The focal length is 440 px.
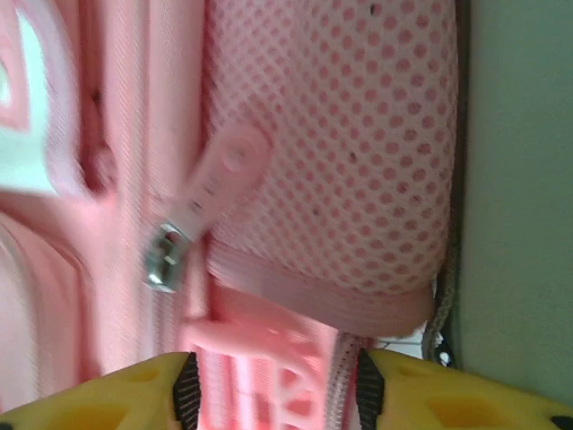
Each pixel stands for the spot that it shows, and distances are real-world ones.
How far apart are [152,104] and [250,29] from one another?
31 millimetres

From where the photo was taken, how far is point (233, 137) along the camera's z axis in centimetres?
9.5

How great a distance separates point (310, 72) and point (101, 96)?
2.66 inches

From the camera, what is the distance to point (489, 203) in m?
0.075

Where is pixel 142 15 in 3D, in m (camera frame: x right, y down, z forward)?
(-0.034, -0.047, 0.102)

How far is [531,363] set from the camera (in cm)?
7.4

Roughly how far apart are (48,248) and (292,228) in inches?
3.65

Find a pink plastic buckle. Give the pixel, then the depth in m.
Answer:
(246, 384), 0.109 m

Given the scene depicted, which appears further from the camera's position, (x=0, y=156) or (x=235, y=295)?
(x=0, y=156)

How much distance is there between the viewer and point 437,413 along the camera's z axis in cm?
7.0

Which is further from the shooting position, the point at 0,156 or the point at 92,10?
the point at 0,156

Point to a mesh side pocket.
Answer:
(359, 123)

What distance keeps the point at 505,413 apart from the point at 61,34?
0.128 meters

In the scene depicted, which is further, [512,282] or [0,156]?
[0,156]

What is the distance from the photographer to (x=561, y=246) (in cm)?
6.9

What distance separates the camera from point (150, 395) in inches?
2.76

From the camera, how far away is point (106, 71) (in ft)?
0.375

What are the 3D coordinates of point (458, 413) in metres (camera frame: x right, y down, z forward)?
(0.027, 0.032, 0.072)

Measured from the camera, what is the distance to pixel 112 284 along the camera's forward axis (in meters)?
0.128
